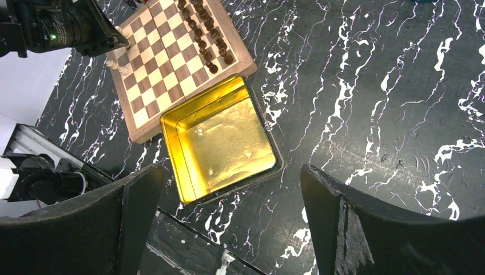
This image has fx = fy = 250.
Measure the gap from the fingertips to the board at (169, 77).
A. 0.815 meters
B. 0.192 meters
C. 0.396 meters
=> C.
